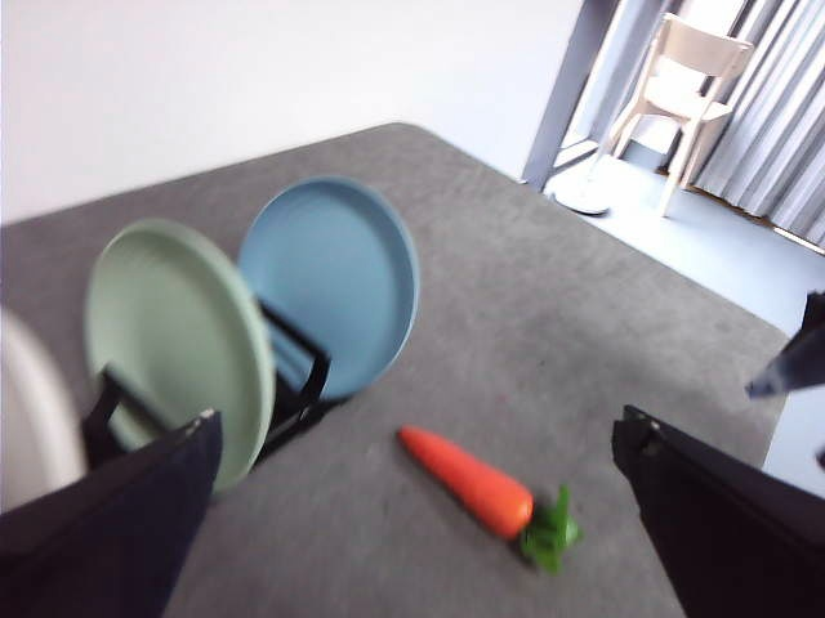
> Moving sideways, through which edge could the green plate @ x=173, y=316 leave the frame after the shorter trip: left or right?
Left
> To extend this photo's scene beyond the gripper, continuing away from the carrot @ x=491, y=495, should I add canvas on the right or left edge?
Left
